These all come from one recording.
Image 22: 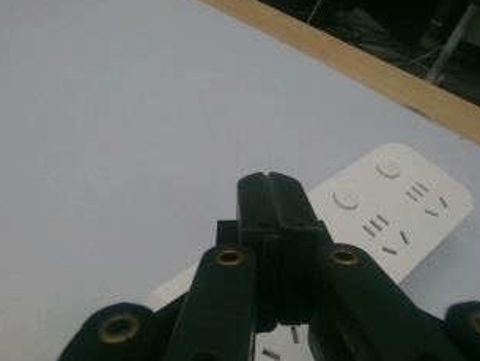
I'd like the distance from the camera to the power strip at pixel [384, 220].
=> 7.6 inches
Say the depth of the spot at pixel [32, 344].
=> 6.3 inches
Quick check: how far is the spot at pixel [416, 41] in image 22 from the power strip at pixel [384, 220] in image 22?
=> 68.4 inches
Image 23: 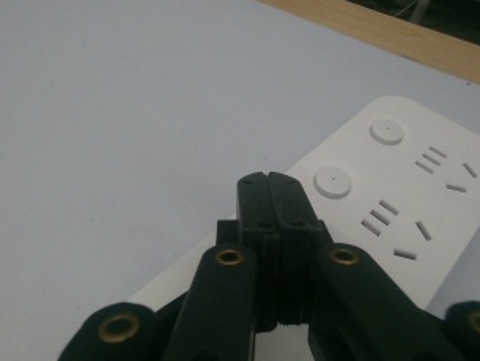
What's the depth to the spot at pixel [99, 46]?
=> 9.5 inches
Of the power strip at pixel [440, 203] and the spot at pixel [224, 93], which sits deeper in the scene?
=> the spot at pixel [224, 93]
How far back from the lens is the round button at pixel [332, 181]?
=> 5.3 inches
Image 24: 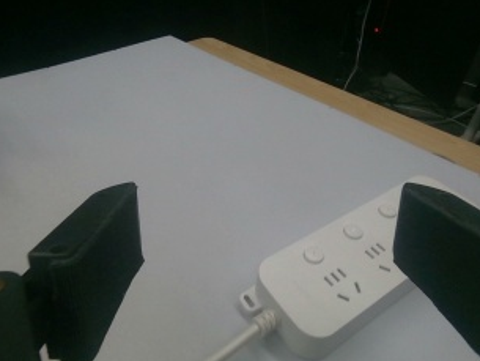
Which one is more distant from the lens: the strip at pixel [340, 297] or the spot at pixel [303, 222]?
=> the spot at pixel [303, 222]
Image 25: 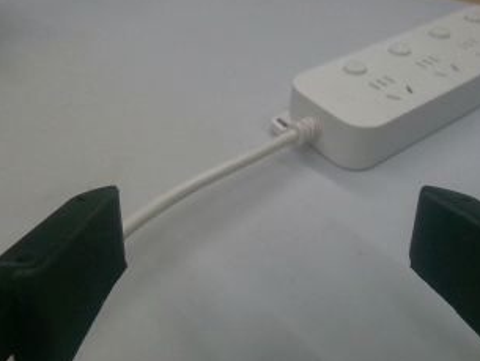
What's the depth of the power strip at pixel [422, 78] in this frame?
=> 8.1 inches
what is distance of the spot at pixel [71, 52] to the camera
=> 12.7 inches
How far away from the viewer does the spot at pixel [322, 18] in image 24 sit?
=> 60.0 inches
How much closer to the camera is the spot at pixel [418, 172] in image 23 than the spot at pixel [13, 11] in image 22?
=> 8.3 inches
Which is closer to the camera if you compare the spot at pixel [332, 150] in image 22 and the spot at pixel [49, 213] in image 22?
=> the spot at pixel [49, 213] in image 22
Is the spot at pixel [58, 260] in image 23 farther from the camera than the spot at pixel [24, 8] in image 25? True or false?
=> false
